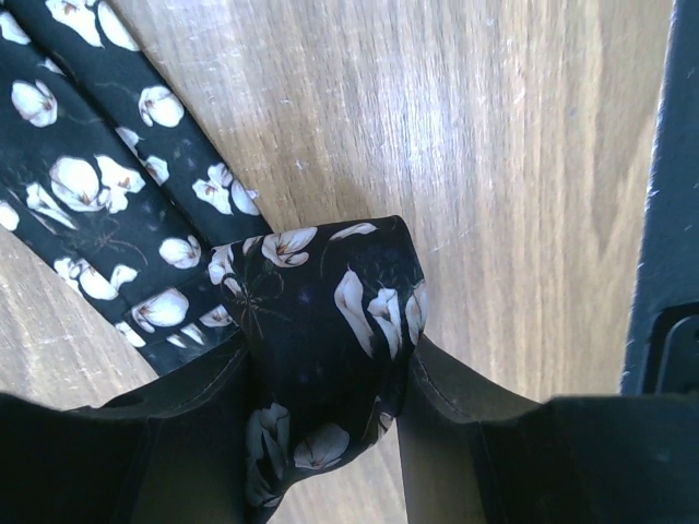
Work out how far pixel [344, 296] is from the camera's viewpoint.
approx. 93 mm
From this vantage point, how far off is pixel [259, 465]?
approx. 101 mm
Give me the range from the camera to pixel [606, 176].
approx. 156 mm
Is pixel [8, 311] or pixel [252, 43] the nearer one?
pixel [252, 43]
